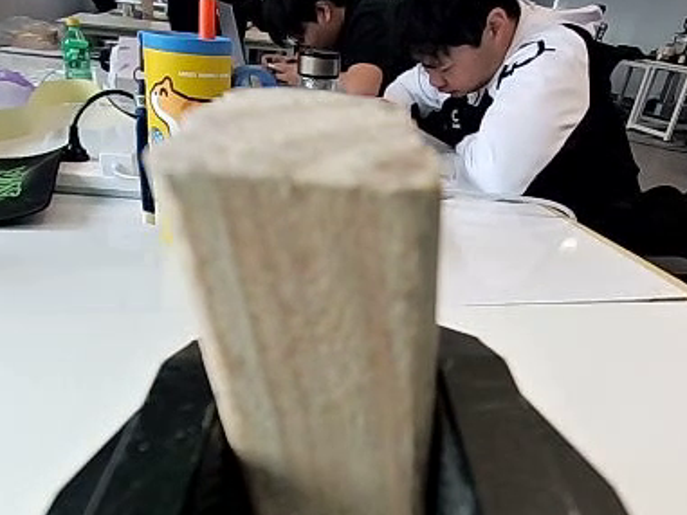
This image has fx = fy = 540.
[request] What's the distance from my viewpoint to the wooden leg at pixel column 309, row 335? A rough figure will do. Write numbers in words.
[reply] fifty-seven millimetres
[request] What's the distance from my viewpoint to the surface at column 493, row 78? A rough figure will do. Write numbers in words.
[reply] one thousand twenty-four millimetres
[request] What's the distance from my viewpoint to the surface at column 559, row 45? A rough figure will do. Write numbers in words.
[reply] nine hundred thirty-nine millimetres
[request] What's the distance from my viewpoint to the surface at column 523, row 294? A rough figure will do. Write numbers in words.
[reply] five hundred fifty-nine millimetres
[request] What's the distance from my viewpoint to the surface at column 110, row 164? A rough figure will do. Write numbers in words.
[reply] six hundred ninety-two millimetres
